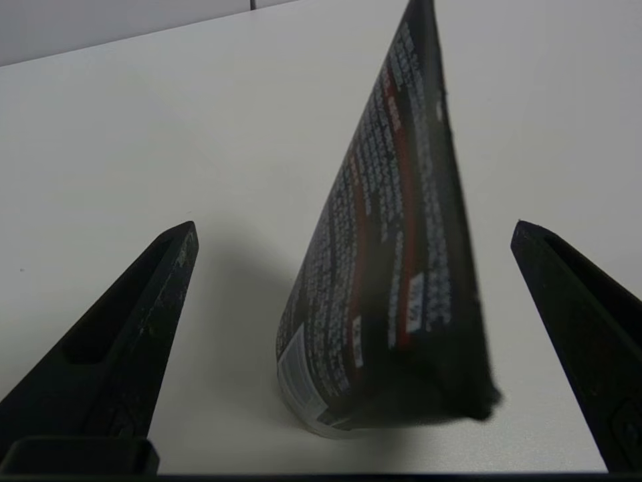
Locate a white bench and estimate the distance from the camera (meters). (59, 147), 0.223 metres
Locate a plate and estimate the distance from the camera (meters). I can't find the plate in this picture.
